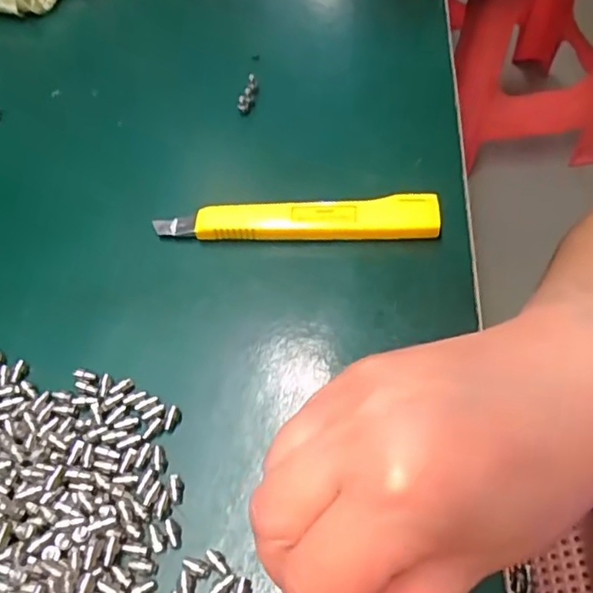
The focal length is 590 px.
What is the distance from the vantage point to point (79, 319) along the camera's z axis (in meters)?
0.27

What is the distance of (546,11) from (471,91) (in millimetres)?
406

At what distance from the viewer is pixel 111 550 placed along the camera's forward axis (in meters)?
0.21

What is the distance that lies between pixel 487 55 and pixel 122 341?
4.867ft

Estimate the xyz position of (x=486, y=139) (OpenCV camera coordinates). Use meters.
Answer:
(0.376, -0.311, 1.173)

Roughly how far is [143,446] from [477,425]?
13.4 cm

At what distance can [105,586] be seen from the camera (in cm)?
20.3

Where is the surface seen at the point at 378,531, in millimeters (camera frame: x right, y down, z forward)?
(21, 60, 151)

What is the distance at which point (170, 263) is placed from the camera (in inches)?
11.18

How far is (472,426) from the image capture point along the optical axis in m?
0.16

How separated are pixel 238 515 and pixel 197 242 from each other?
12.9cm

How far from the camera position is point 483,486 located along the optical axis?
0.496 ft

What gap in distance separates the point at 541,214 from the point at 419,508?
4.142 feet

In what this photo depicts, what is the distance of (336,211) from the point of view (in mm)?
278

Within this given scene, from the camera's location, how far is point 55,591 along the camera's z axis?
20.0 cm

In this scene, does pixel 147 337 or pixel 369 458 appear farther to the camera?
pixel 147 337

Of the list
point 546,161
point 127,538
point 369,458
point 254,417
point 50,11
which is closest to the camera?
point 369,458

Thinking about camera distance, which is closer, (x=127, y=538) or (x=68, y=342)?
(x=127, y=538)

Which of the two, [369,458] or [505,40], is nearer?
[369,458]

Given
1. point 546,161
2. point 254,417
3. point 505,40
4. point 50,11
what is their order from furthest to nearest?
1. point 505,40
2. point 546,161
3. point 50,11
4. point 254,417

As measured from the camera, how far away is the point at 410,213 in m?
0.28

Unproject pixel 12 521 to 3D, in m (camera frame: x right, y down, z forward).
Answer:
(-0.105, 0.083, 0.219)

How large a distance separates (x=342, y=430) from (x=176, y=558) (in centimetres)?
9.3
